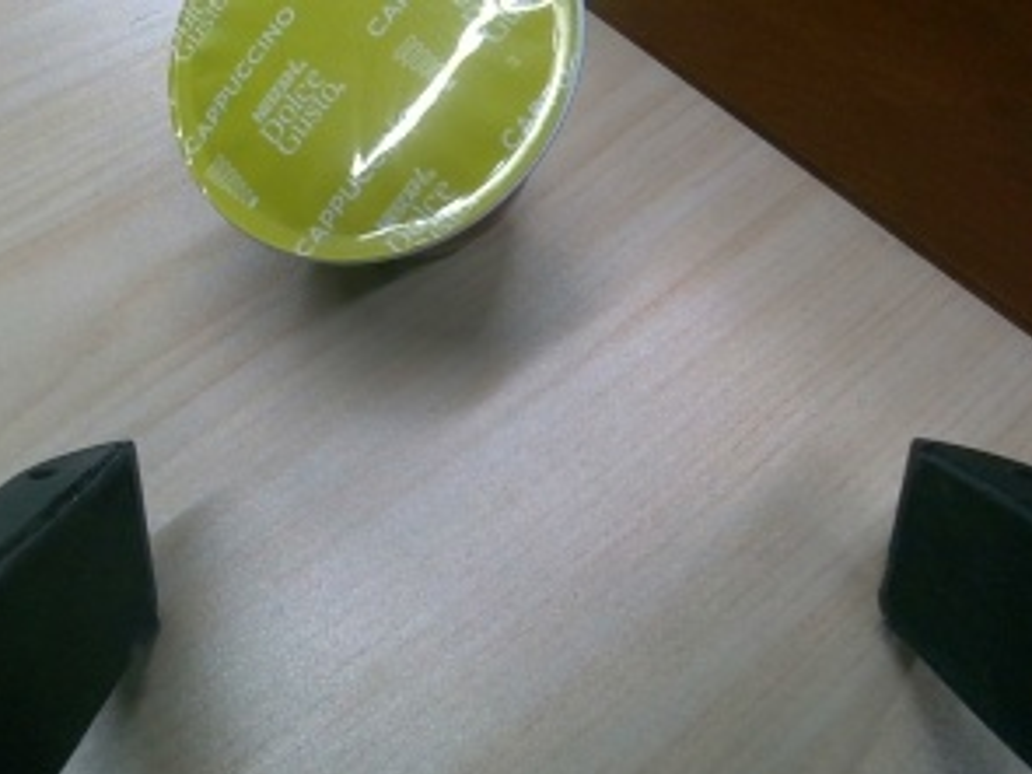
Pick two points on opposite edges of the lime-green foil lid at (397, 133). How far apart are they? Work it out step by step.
Actual span: about 4.9 cm
Endpoints: (176, 133), (554, 133)
Span in the image = 554 - 176 = 378 px
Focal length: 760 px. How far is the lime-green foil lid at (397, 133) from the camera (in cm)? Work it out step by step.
Distance = focal length * actual span / span in the image = 760 * 4.9 / 378 = 9.9 cm
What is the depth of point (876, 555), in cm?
10.1
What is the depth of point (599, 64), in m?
0.14
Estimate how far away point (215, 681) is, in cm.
9.4
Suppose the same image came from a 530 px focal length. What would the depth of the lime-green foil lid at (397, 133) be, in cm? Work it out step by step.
Distance = focal length * actual span / span in the image = 530 * 4.9 / 378 = 6.9 cm
